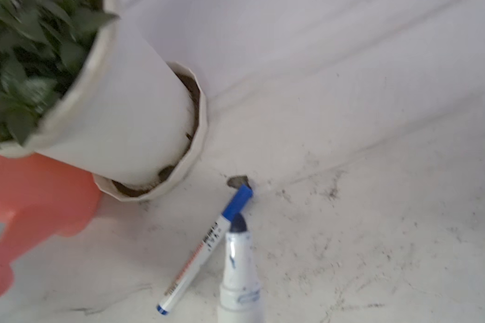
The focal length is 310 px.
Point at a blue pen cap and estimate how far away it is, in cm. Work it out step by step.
Pixel: (241, 198)
Endpoints: (225, 218), (249, 187)
Apparent size = √((249 − 225)² + (218 − 187)²) = 39 px
True size ≈ 3.5 cm
Distance from the camera = focal length × true size / apparent size = 310 × 3.5 / 39 = 27.8 cm
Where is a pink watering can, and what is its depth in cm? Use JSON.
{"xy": [37, 194], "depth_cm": 32.1}
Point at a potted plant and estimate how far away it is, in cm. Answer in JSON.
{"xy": [108, 115], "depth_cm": 24.8}
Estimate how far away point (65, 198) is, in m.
0.346
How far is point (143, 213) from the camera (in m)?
0.351
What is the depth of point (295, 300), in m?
0.253
